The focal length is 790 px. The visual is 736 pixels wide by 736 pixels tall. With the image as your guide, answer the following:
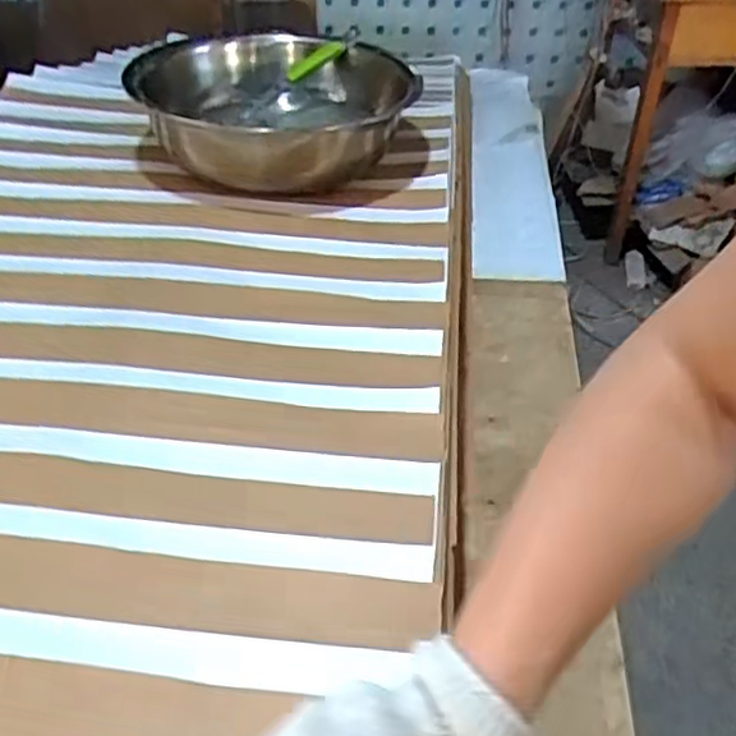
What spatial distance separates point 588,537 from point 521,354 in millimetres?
699

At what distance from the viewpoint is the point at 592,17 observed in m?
2.60

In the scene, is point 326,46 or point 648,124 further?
point 648,124

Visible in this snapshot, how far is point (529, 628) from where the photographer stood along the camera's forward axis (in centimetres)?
34.3

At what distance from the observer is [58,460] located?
2.052ft

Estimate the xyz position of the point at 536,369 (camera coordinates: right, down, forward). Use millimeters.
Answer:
(216, 2, 1008)

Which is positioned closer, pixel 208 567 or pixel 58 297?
pixel 208 567

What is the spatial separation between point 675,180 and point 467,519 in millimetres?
1808

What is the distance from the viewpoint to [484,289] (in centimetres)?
111.3

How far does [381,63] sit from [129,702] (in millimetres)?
907

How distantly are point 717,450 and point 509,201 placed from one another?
99.4 cm

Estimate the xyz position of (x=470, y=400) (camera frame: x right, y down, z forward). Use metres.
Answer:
(0.124, 0.039, 0.947)

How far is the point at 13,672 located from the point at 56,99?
40.86 inches

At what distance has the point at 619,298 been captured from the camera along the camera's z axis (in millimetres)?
2251

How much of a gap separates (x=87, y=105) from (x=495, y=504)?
89.6 centimetres

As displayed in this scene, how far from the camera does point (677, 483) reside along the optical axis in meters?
0.34

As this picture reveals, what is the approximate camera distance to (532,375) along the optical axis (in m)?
1.00

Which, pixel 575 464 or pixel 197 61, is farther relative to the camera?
pixel 197 61

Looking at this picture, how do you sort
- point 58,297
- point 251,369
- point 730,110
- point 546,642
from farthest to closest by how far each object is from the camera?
1. point 730,110
2. point 58,297
3. point 251,369
4. point 546,642

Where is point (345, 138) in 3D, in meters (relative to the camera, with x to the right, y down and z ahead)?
(-0.027, -0.274, 0.937)

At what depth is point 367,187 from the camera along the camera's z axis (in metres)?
1.02

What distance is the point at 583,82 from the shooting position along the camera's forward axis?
2.64m

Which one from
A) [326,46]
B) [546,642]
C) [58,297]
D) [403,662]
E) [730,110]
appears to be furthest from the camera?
[730,110]
